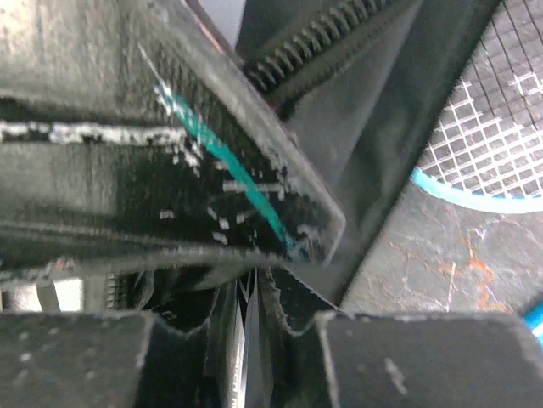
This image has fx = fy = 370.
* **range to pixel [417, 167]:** 231 mm
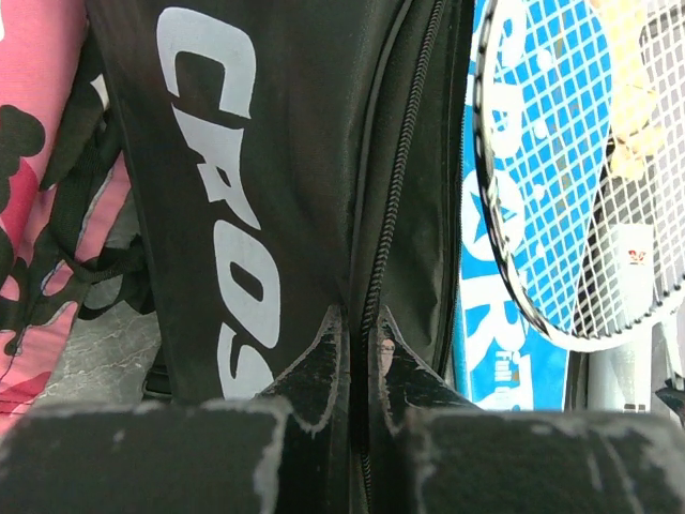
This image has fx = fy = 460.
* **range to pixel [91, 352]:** 282 mm
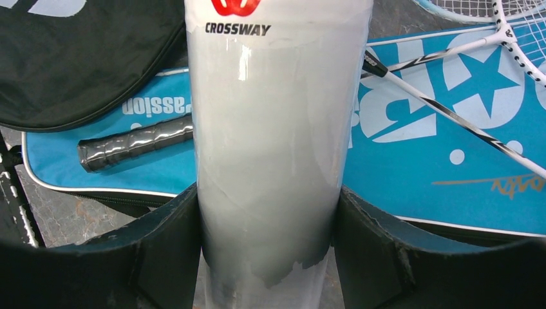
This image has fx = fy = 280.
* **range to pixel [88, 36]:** 239 mm
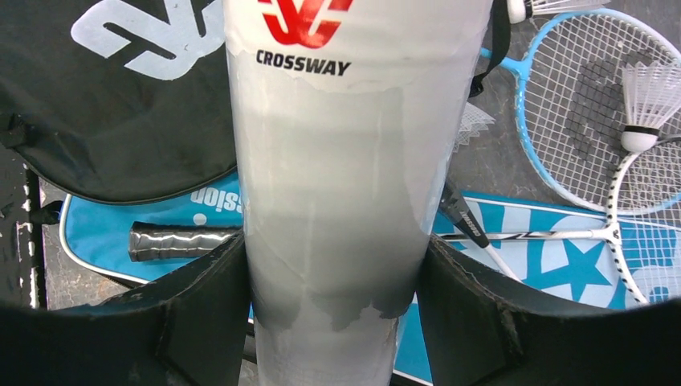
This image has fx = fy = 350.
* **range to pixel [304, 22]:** 64 mm
